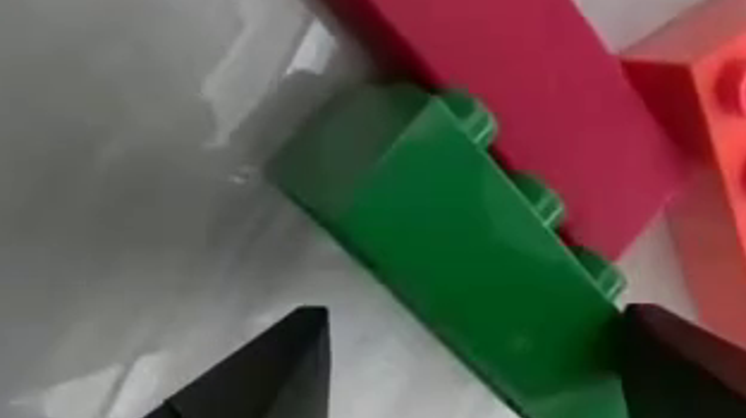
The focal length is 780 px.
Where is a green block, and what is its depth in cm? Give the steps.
Pixel: (462, 266)
Opposite edges: (433, 336), (557, 206)
Span in pixels = √((557 − 433)² + (336 − 206)²) = 180 px
Physical span ≈ 2.4 cm
Distance = focal length × physical span ÷ span in pixels = 780 × 2.4 ÷ 180 = 10.4 cm
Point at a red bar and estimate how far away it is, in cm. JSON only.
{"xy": [469, 8], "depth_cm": 10.6}
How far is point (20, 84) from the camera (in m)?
0.103
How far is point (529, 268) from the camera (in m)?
0.099
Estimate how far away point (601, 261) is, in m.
0.110
